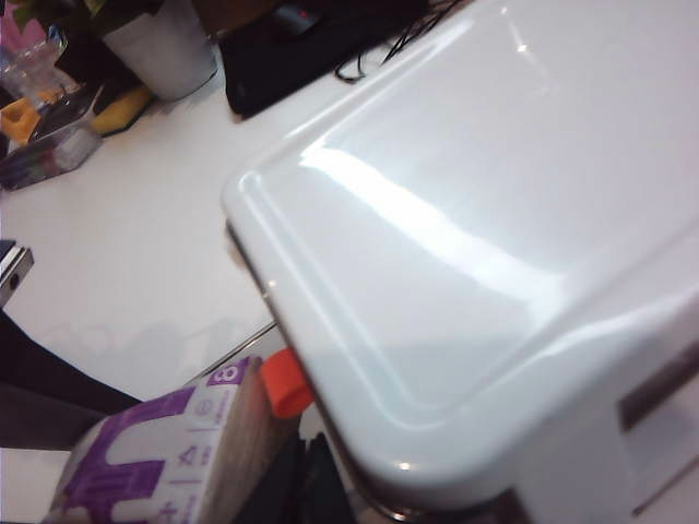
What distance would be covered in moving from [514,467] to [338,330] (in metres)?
0.039

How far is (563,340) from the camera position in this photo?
0.246ft

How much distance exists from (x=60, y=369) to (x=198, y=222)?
1.188 ft

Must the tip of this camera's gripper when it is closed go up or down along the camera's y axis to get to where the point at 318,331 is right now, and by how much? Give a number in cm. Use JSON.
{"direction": "up", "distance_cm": 2.3}

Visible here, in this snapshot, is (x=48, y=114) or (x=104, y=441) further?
(x=48, y=114)

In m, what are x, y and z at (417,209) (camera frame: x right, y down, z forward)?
(0.014, -0.011, 0.110)

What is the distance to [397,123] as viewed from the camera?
0.450 ft

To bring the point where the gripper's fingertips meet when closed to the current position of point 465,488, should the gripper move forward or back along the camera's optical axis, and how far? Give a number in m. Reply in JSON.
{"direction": "back", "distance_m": 0.027}

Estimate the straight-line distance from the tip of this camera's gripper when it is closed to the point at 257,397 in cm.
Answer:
3.9

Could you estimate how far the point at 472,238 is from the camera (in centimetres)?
9.7

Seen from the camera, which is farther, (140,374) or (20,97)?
(20,97)

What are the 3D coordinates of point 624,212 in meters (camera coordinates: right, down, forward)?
(0.046, -0.008, 0.086)

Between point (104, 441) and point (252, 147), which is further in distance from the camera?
point (252, 147)

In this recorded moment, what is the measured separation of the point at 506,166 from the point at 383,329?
0.046 metres

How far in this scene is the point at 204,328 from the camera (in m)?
0.374

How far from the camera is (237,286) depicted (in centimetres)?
39.3

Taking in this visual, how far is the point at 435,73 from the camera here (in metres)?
0.147

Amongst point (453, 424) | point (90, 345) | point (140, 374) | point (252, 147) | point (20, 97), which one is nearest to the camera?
point (453, 424)

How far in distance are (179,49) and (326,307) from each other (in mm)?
803

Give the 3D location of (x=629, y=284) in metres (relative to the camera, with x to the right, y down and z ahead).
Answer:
(0.042, 0.004, 0.077)

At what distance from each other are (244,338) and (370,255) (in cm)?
26.0

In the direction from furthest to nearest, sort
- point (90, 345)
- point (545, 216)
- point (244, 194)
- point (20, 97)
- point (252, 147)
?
point (20, 97)
point (252, 147)
point (90, 345)
point (244, 194)
point (545, 216)

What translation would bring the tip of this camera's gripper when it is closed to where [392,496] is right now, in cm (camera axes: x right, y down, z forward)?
(1.4, -0.3, -2.4)

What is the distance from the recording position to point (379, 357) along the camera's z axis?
0.086 m

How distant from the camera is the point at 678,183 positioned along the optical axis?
85 millimetres

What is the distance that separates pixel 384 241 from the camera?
0.107m

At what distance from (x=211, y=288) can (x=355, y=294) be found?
32.9 centimetres
